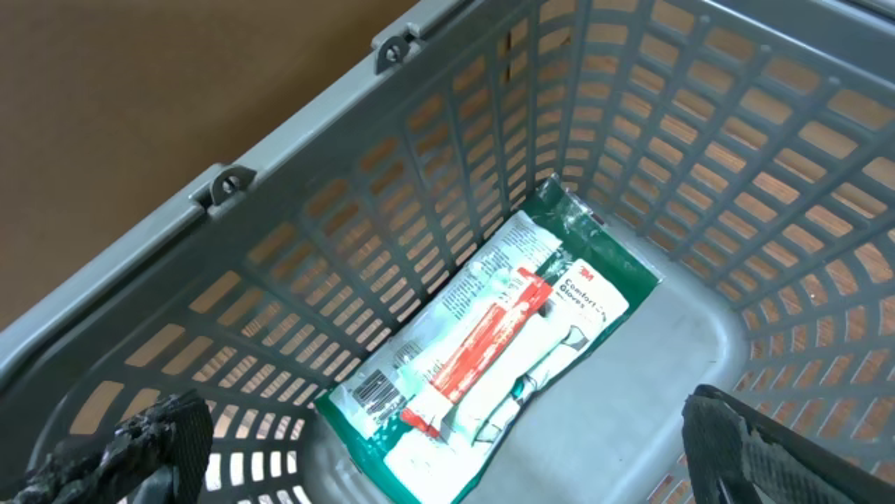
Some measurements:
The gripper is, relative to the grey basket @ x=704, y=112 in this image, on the left.
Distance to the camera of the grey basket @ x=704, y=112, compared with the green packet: closer.
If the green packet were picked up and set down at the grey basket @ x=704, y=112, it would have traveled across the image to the right.
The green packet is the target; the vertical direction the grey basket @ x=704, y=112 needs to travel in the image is down.
